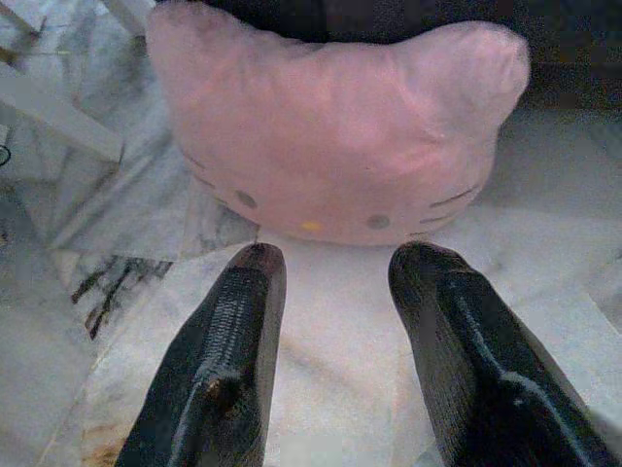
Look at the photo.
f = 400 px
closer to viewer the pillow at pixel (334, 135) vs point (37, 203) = pillow at pixel (334, 135)
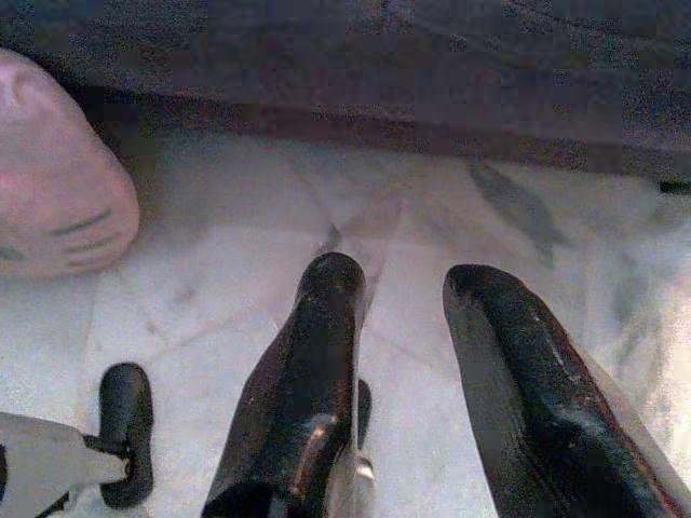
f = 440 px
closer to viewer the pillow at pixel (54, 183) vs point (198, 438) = pillow at pixel (54, 183)
